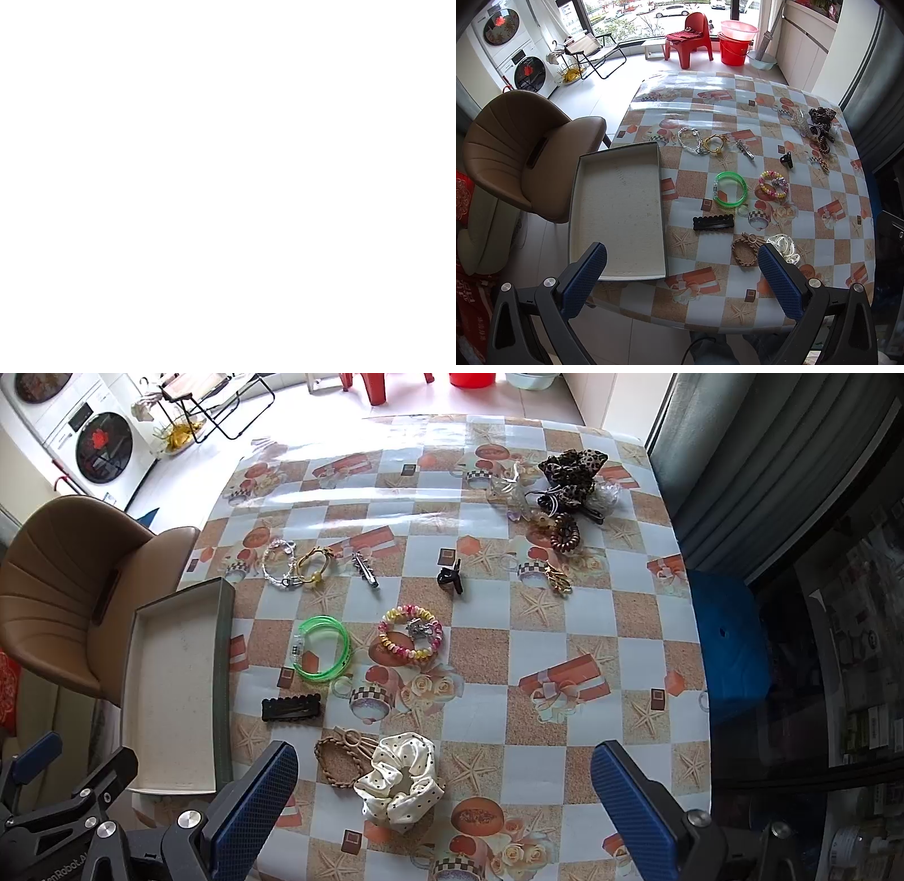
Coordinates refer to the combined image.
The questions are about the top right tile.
Question: What is the depth value of the tray at (618, 202)?
Answer: ~383 mm

Question: Tell me if point (657, 67) is farther away than the black hair clip at (713, 222).
Answer: yes

Question: Point (808, 274) closer than 100 mm to the lens?
Answer: no

Question: Work out whether point (591, 93) or point (718, 250) is the more distant one.
Answer: point (591, 93)

Question: Check which of point (670, 313) and point (820, 208) is farther from the camera.
Answer: point (820, 208)

Question: Does point (751, 79) lie beyond 220 mm of the camera?
Answer: yes

